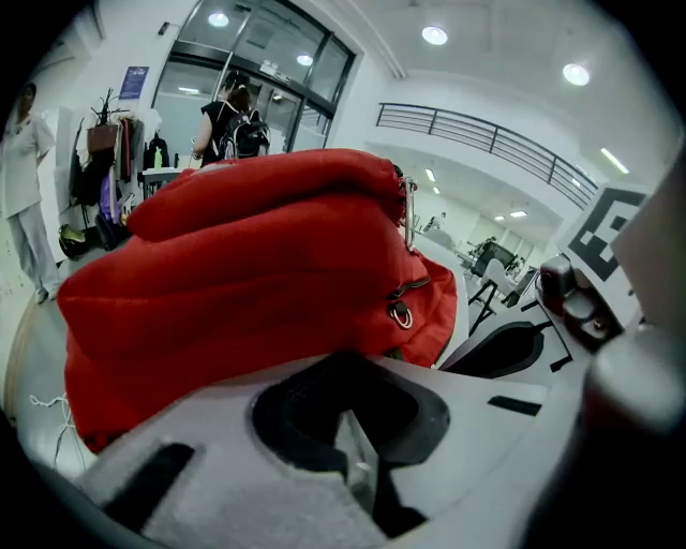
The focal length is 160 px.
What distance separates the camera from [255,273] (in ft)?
0.259

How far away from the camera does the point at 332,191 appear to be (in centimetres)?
9.2

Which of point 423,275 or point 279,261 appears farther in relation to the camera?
point 423,275

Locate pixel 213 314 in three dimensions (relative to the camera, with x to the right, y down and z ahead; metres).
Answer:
(-0.072, 0.022, 0.075)

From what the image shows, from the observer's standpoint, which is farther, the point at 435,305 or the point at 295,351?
the point at 435,305

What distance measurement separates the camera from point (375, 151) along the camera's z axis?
13.813 feet

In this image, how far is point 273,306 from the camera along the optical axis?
0.088 meters

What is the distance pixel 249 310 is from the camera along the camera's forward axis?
83 mm

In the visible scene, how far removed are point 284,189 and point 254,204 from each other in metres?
0.019

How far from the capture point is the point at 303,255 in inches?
3.30

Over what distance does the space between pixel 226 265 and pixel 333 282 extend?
2.31 inches

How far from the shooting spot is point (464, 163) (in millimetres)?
2702

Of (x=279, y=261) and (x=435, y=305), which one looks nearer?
(x=279, y=261)

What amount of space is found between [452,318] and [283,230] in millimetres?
220

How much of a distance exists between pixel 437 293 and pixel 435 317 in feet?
0.182

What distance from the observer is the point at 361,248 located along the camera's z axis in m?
0.092

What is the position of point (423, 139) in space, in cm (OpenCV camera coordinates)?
(195.8, -325.8, 301.2)
